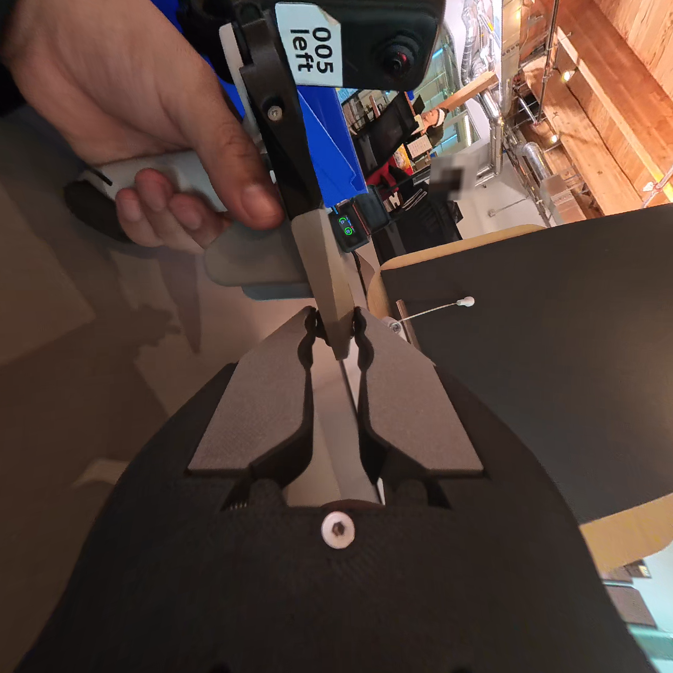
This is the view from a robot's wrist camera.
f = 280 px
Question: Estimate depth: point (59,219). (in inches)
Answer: 5.6 in.

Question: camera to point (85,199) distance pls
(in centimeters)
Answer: 14.2 cm.

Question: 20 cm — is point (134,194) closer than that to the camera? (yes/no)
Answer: Yes.

